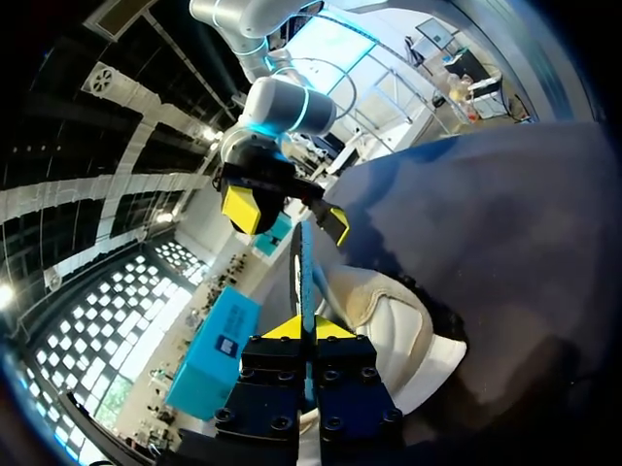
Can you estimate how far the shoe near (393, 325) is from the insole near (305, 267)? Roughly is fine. about 6 cm
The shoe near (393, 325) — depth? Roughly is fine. about 10 cm
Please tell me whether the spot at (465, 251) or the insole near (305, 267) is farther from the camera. the spot at (465, 251)
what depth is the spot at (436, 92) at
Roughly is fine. about 208 cm
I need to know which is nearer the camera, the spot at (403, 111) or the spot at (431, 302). the spot at (431, 302)
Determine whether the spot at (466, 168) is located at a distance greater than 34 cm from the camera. no
